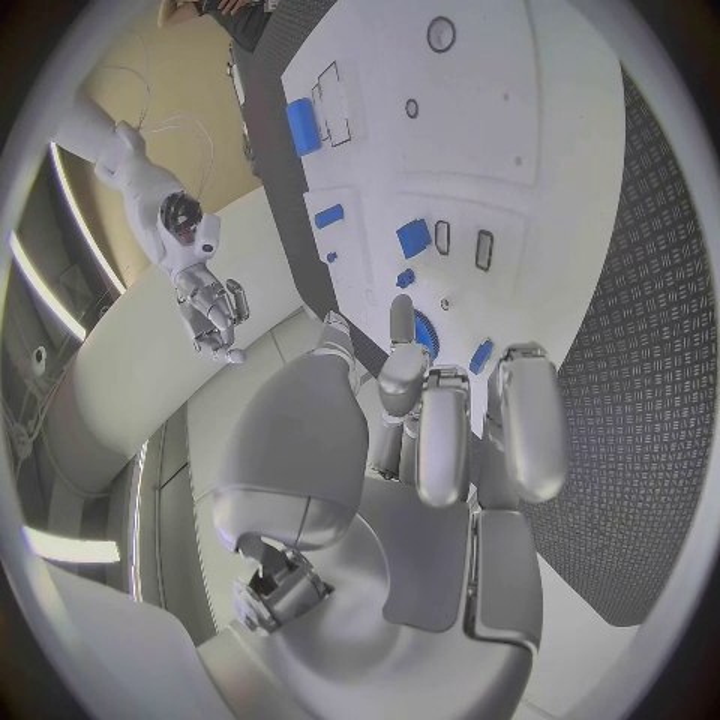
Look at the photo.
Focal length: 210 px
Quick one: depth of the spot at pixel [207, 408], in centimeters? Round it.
109
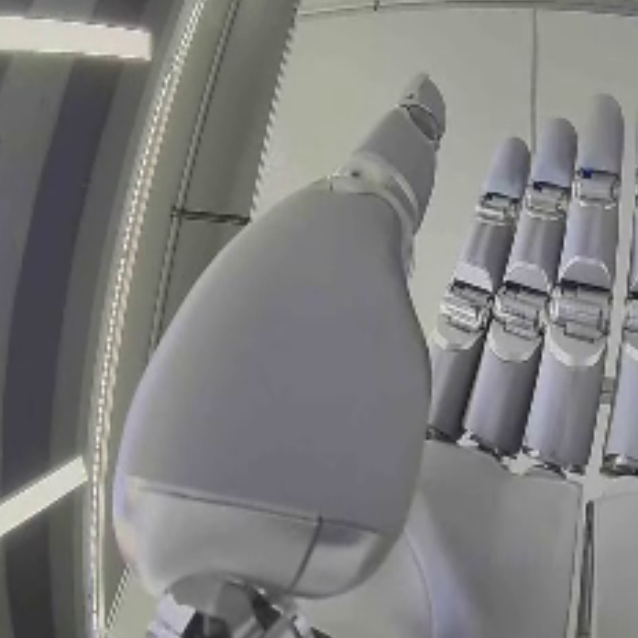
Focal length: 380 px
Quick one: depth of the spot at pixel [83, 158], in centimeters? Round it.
137
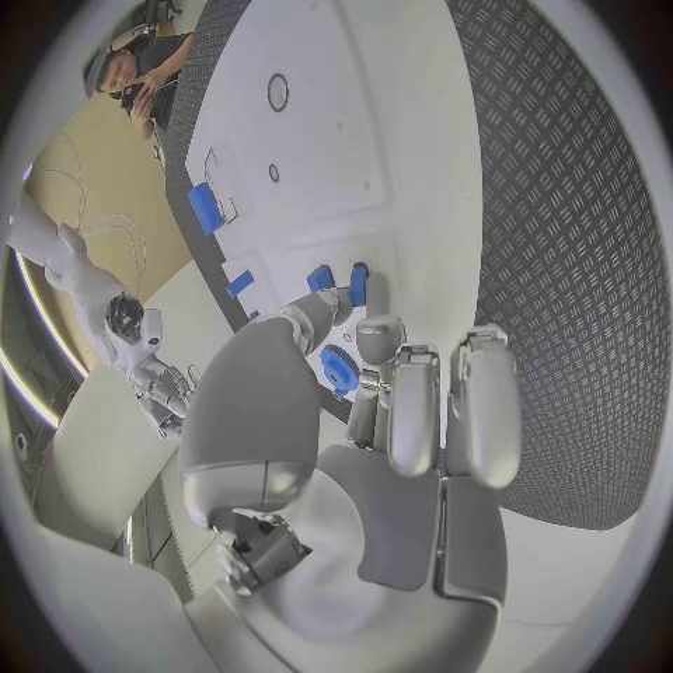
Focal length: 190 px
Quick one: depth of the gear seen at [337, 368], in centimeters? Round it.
23
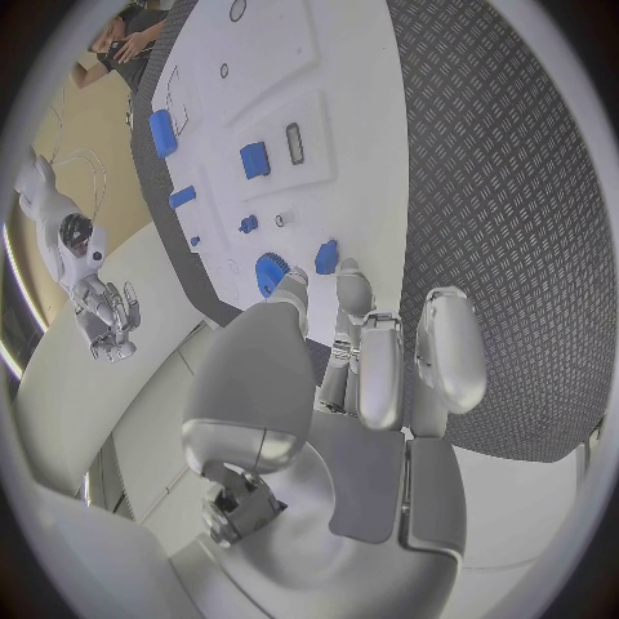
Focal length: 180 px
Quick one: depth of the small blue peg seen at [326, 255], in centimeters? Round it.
13
